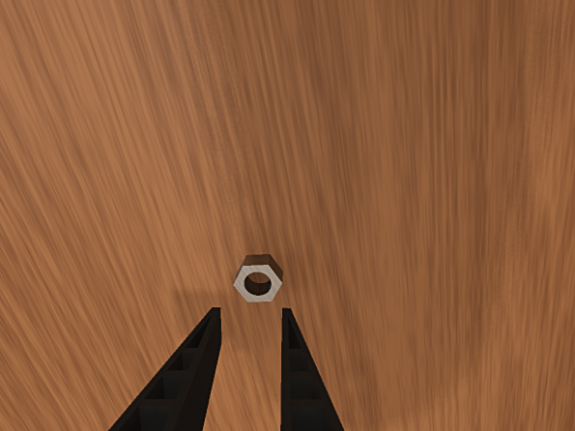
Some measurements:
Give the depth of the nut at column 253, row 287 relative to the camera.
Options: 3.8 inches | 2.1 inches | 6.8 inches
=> 6.8 inches
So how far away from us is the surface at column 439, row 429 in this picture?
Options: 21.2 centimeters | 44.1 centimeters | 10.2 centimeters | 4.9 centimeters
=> 21.2 centimeters
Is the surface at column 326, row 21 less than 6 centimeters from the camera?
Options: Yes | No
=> No
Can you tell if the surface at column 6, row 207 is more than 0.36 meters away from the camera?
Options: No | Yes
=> No
